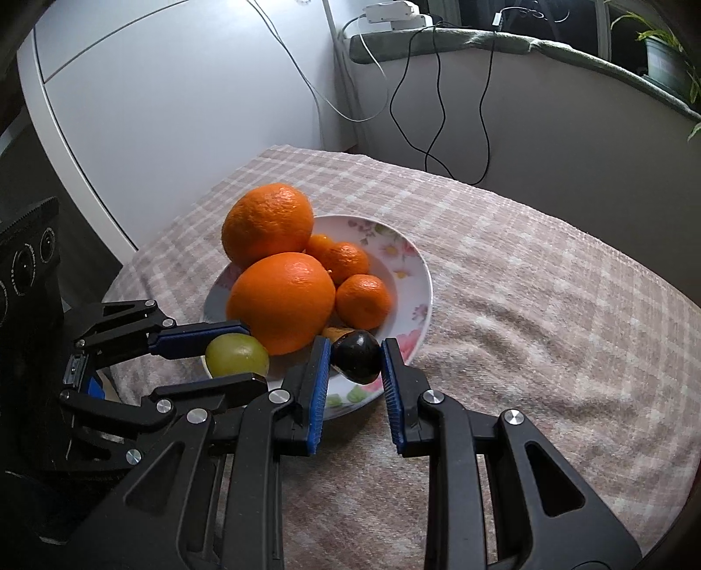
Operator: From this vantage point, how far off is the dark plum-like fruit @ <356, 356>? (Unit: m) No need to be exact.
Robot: I'd say 0.11 meters.
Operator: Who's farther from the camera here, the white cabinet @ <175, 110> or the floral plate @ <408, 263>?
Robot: The white cabinet.
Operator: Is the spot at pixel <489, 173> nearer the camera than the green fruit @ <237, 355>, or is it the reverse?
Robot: That's the green fruit @ <237, 355>.
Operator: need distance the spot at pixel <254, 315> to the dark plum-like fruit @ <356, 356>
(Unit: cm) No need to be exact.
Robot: About 7 centimeters apart.
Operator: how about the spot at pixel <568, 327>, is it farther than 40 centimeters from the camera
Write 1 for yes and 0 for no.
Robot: 0
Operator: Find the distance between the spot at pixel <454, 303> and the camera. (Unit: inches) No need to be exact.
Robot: 8 inches or so.
